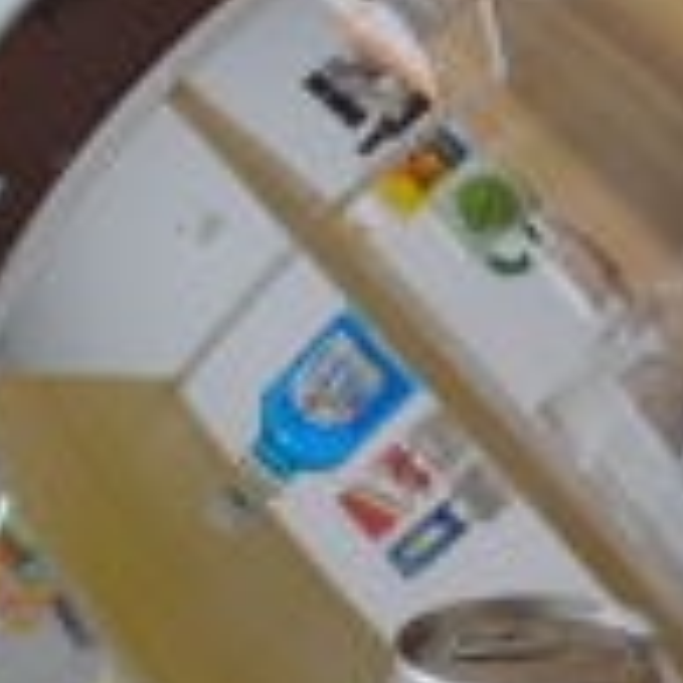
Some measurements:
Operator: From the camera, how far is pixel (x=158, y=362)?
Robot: 2468 millimetres
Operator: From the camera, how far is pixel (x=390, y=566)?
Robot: 2031 millimetres
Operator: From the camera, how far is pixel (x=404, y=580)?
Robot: 2008 millimetres
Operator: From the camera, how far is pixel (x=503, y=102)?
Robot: 451 millimetres
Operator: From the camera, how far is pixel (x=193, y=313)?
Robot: 2426 millimetres
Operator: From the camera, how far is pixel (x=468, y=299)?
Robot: 2036 millimetres
